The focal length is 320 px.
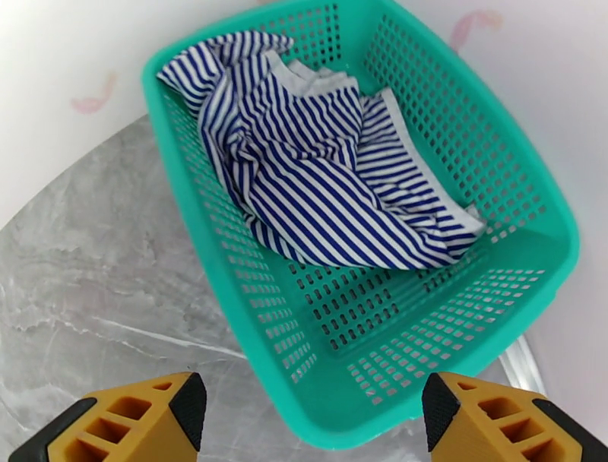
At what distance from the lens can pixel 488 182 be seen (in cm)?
26.1

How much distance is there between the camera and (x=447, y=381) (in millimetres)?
79

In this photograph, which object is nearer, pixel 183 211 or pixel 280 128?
pixel 183 211

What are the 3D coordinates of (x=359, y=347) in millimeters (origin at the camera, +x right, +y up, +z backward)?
(40, -98, -262)

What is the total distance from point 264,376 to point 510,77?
0.276 meters

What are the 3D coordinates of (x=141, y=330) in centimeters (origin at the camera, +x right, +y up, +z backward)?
(-16.7, -9.5, -26.7)

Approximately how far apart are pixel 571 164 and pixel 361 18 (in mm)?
263

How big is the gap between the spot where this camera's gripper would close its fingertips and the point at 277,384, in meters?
0.083

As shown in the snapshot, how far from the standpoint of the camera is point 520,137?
210 mm

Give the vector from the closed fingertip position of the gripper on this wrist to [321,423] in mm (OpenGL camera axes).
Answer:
(2, -59, -67)

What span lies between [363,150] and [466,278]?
0.160m

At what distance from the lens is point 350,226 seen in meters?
0.256

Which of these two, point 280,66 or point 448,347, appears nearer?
point 448,347

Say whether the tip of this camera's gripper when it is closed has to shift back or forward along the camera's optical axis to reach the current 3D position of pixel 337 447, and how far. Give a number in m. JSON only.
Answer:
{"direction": "forward", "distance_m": 0.061}

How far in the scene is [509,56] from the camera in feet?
0.590

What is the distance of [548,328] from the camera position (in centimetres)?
22.4

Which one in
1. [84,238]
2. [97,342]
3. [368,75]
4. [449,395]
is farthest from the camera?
[368,75]

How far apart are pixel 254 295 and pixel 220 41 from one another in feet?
0.761

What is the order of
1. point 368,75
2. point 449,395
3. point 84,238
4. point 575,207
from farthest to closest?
point 368,75, point 84,238, point 575,207, point 449,395

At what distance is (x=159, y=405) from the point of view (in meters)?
0.065

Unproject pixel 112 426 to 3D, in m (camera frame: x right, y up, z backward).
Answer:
(-0.050, -0.048, -0.055)

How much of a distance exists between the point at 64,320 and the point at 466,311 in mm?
406

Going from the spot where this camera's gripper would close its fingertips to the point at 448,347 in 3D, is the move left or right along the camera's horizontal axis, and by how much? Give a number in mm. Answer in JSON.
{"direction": "right", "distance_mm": 88}

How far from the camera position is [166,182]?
311mm

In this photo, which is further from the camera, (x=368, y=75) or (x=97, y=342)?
(x=368, y=75)

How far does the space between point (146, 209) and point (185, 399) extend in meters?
0.276

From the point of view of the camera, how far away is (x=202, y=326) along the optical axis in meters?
0.271
